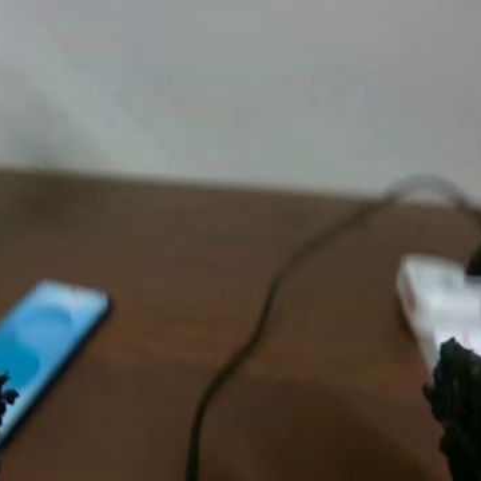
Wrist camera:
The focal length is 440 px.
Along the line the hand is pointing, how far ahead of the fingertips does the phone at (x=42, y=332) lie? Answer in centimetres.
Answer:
The phone at (x=42, y=332): 20.4 centimetres.
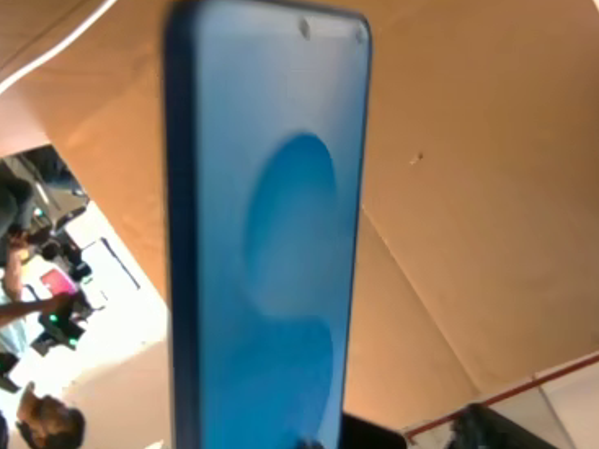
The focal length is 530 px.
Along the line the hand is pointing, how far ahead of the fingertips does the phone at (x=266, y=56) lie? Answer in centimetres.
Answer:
The phone at (x=266, y=56): 4.3 centimetres.
